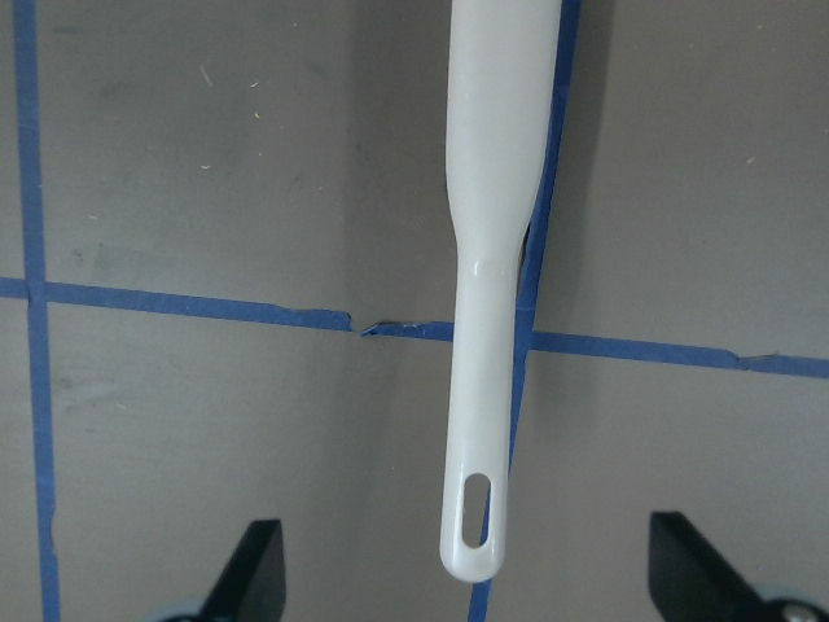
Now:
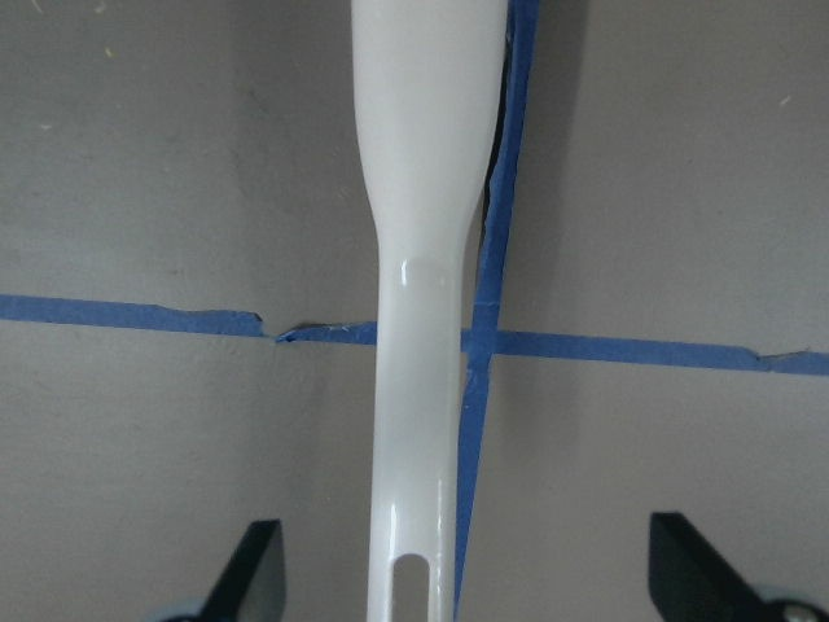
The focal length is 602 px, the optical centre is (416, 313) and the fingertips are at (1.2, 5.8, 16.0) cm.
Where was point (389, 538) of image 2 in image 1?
[462, 461]
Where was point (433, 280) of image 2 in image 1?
[498, 276]
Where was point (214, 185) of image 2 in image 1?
[324, 213]
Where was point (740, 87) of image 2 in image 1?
[716, 149]
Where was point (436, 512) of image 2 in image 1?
[496, 445]
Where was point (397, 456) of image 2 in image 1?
[469, 403]
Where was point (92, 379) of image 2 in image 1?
[215, 362]
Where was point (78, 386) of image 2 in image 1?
[203, 368]
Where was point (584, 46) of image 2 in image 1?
[601, 118]
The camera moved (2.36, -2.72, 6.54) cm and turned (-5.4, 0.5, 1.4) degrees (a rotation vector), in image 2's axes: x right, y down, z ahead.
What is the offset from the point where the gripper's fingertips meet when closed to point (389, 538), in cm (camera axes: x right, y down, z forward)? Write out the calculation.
Match in image 1: (462, 461)
Lens distortion: small
Corrected for the turn = (462, 461) rotated by (5.4, -0.5, -1.4) degrees = (459, 401)
Shift in y = 401 - 538 = -137 px
Pixels from centre = 401 - 313 = 88 px
Depth = (focal length × move down - pixels from centre × move ahead) / shift = (602 × (-2.72) - 88 × 6.54) / (-137) = (-1637.44 - 575.52) / (-137) = -2212.96 / (-137) = 16.2 cm
Right of the camera = (x - centre x) × depth / focal length = (389 - 416) × 16.2 / 602 = -0.7 cm
Down from the camera = (y - centre y) × depth / focal length = (538 - 313) × 16.2 / 602 = 6.1 cm
Offset = (right, down, depth) - fingertips = (-0.7, 6.1, 16.2) - (1.2, 5.8, 16.0) = (-1.9, 0.3, 0.2) cm
If I closed now, would that point be between the fingertips? yes
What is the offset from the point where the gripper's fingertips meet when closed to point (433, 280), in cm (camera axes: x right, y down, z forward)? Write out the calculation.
Match in image 1: (498, 276)
Lens distortion: small
Corrected for the turn = (498, 276) rotated by (5.4, -0.5, -1.4) degrees = (492, 217)
Shift in y = 217 - 280 = -63 px
Pixels from centre = 217 - 313 = -96 px
Depth = (focal length × move down - pixels from centre × move ahead) / shift = (602 × (-2.72) - (-96) × 6.54) / (-63) = (-1637.44 - (-627.84)) / (-63) = -1009.6 / (-63) = 16.0 cm
Right of the camera = (x - centre x) × depth / focal length = (433 - 416) × 16.0 / 602 = 0.5 cm
Down from the camera = (y - centre y) × depth / focal length = (280 - 313) × 16.0 / 602 = -0.9 cm
Offset = (right, down, depth) - fingertips = (0.5, -0.9, 16.0) - (1.2, 5.8, 16.0) = (-0.7, -6.7, 0.0) cm
If I closed now, would that point be between the fingertips? no
